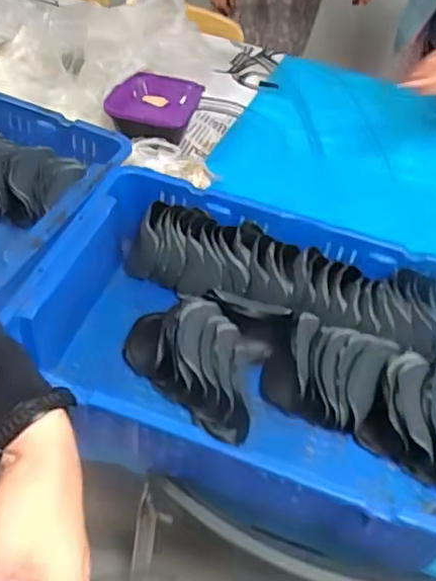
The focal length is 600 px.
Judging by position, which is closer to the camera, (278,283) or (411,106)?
(278,283)

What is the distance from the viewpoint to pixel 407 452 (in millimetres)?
877

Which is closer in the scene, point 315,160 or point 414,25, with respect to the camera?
point 315,160

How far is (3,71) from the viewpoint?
134.7cm

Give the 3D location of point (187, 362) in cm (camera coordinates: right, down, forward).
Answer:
(-4.3, 9.9, 86.3)

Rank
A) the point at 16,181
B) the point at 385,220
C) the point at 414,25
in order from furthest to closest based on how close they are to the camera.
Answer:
the point at 414,25 > the point at 385,220 > the point at 16,181

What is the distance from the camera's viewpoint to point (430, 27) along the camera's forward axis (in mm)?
1636

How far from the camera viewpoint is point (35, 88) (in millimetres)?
1369

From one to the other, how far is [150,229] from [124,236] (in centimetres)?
7.7

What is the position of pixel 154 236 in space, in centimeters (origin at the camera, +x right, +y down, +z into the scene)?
(-10.5, -9.0, 99.3)

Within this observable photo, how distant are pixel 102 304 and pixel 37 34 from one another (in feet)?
2.336

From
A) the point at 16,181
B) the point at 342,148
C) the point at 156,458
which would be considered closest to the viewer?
the point at 156,458

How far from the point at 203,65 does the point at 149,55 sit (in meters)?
0.220

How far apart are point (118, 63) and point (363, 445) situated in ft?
2.997

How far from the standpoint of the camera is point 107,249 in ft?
3.323

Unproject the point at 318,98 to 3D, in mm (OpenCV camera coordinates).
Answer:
(260, -496, 1523)

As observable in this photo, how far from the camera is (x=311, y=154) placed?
1392 millimetres

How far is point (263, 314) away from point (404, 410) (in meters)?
0.237

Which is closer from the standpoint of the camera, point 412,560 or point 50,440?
point 50,440

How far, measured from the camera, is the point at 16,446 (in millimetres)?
406

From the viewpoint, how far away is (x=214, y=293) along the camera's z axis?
952 mm

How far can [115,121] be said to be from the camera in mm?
1258

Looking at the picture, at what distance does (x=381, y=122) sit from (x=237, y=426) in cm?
96.4
